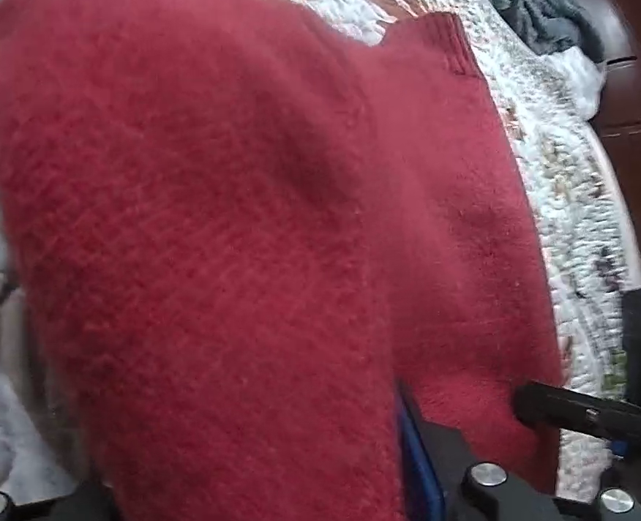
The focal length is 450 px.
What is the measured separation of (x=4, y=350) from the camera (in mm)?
89

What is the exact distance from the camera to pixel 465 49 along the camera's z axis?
252 mm

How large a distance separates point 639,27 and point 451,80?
4.207 feet

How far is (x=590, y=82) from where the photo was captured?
0.907 meters

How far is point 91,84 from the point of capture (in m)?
0.065

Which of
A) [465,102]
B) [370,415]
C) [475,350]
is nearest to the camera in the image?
[370,415]

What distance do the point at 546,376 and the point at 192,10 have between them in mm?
216

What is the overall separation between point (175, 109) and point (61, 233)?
0.098 feet

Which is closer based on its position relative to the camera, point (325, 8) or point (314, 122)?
point (314, 122)

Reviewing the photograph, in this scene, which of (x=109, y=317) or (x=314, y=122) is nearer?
(x=109, y=317)

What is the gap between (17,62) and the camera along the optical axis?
63 mm

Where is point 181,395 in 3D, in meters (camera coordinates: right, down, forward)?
(-0.021, 0.021, 0.064)

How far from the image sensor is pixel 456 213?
190mm

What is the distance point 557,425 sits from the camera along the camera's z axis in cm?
18.3

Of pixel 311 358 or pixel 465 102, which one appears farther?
pixel 465 102

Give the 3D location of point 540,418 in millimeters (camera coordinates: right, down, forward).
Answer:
(104, 73, 184)

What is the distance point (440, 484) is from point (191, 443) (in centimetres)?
5.1

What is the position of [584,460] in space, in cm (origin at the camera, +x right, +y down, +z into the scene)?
(37.1, 27.3, 50.1)

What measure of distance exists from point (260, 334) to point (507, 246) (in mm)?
163

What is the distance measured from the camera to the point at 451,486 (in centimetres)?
8.0

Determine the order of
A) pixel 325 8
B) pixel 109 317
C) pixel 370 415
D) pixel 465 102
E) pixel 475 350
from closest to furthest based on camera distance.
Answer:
1. pixel 109 317
2. pixel 370 415
3. pixel 475 350
4. pixel 465 102
5. pixel 325 8

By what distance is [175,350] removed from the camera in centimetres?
6.5
